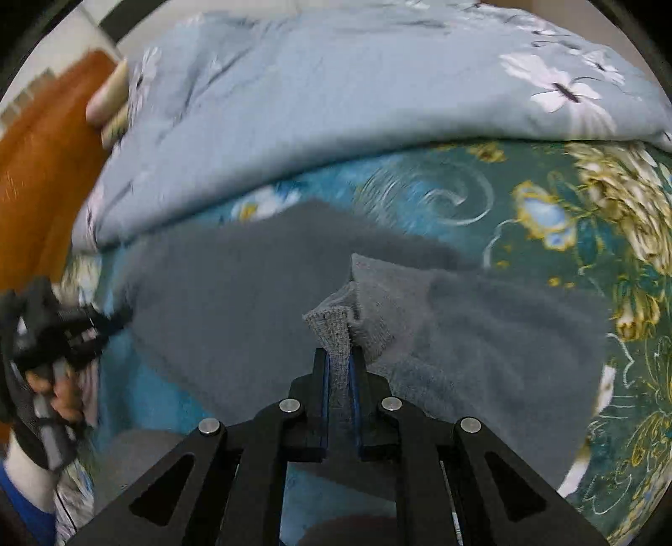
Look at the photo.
(1) How far away does the point at column 529, row 272 sit from the point where this was shot (m)? Answer in JSON.
Solution: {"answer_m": 0.186}
(2) How far away does the point at column 191, row 91 sit from the point where this was shot (m)? Answer in JSON.
Solution: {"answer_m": 0.487}
(3) How far away does the point at column 400, row 413 sit from the point where this was shot (m)? Answer in JSON.
Solution: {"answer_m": 0.072}
(4) How far away does the point at column 445, row 297 sit from the point where this was shot (m)? Answer in JSON.
Solution: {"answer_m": 0.186}
